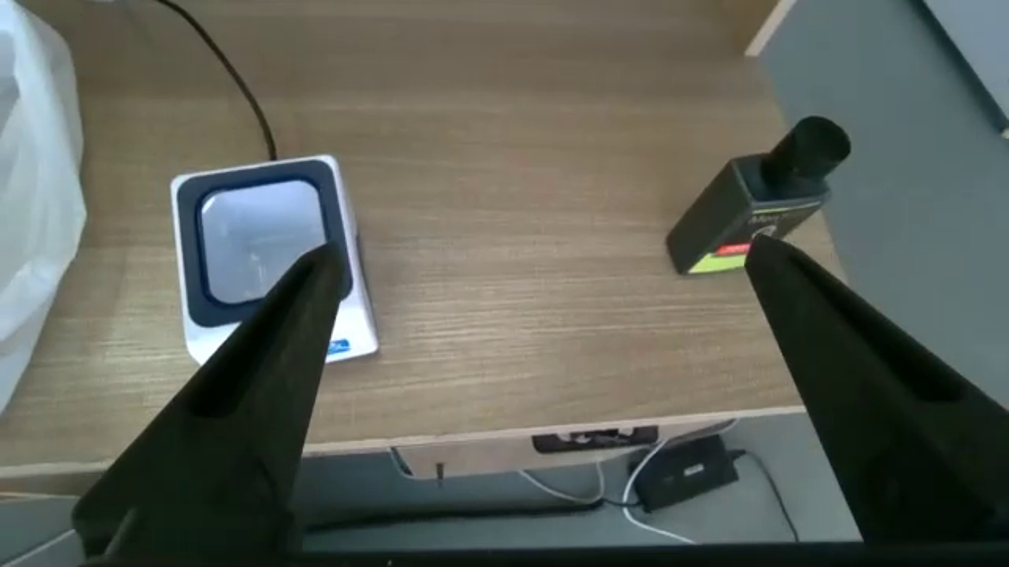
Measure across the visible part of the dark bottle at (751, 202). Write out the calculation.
Physical size ~ 13.4 cm
Edge pixels: (671, 257), (848, 136)
Apparent size = sqrt((848 - 671)**2 + (257 - 136)**2) = 214 px
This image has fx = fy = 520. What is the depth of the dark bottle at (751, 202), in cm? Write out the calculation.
Depth = focal length * physical size / apparent size = 520 * 13.4 / 214 = 32.6 cm
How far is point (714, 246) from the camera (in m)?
0.344
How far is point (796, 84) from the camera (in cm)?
143.6
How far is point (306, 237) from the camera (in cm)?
30.0
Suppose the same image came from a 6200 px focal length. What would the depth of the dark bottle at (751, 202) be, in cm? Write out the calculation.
Depth = focal length * physical size / apparent size = 6200 * 13.4 / 214 = 388.2 cm
